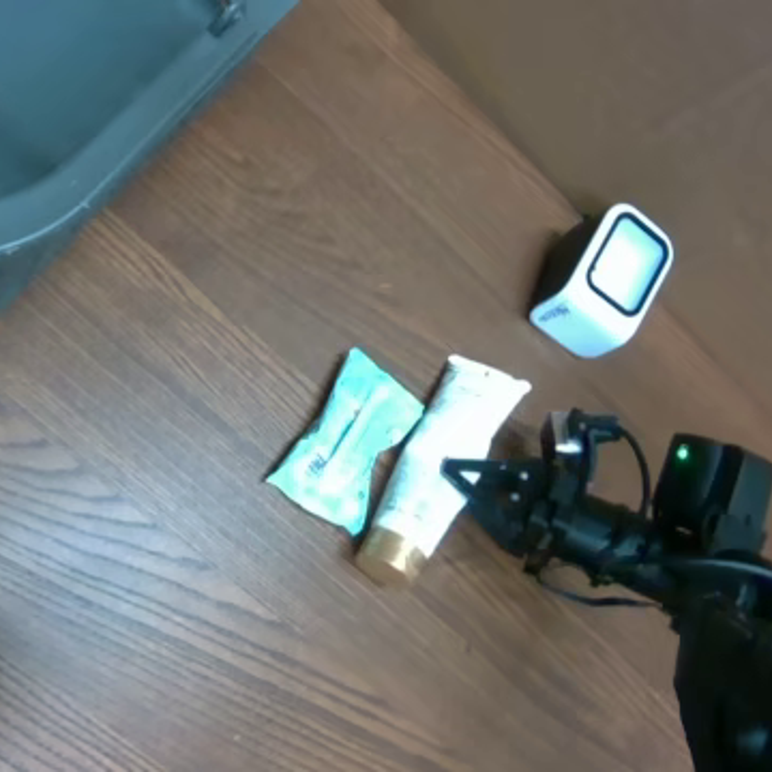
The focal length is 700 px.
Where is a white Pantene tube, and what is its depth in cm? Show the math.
Pixel: (481, 393)
Edges: (385, 583), (491, 370)
Span in pixels = √((491 - 385)² + (583 - 370)²) = 238 px
Physical span ≈ 20.8 cm
Distance = focal length × physical span / span in pixels = 700 × 20.8 / 238 = 61.2 cm
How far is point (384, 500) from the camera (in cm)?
55.7
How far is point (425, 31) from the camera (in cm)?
69.8
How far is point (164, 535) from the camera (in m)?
0.491
